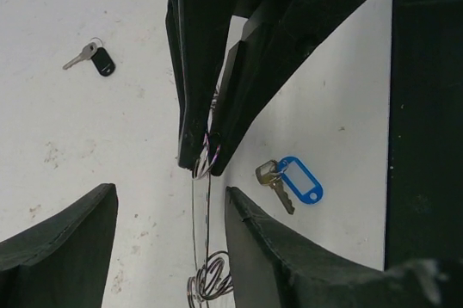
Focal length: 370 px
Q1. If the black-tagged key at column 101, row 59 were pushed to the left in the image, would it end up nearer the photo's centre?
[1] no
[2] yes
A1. [1]

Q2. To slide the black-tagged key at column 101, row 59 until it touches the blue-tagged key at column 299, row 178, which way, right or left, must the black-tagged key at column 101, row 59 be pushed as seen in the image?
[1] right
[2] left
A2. [1]

